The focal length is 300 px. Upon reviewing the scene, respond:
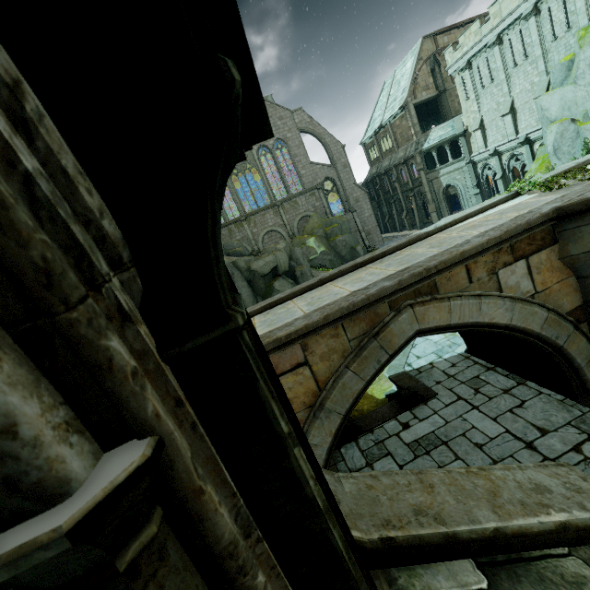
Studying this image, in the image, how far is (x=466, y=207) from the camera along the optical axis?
34.1m

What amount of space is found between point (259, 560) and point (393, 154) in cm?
4643

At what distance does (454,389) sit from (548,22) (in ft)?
95.4

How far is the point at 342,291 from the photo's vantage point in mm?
7777

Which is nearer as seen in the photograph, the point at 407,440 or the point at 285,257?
the point at 407,440

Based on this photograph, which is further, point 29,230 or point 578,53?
point 578,53

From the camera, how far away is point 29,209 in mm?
496

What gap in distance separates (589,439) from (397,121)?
39.9 metres

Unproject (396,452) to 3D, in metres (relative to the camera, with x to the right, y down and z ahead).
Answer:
(2.87, 4.43, 8.32)

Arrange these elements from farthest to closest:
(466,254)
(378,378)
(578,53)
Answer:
(578,53)
(378,378)
(466,254)

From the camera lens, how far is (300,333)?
18.9 feet

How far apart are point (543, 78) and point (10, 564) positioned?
34750 millimetres

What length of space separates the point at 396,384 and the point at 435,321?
18.7 ft

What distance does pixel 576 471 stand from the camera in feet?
8.30

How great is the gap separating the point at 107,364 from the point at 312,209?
130 ft

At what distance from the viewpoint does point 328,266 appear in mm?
34438

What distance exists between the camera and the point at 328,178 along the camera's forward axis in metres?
38.6

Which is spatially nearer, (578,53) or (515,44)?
(578,53)

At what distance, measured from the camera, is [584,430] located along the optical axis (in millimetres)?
6805

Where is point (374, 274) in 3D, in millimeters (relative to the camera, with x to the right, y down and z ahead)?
(2201, -572, 8141)

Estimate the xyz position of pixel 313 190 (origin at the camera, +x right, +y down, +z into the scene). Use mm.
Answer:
(2448, -13556, 38219)

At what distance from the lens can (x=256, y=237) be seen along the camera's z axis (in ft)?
124

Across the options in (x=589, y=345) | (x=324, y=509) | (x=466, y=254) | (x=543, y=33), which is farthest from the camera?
(x=543, y=33)
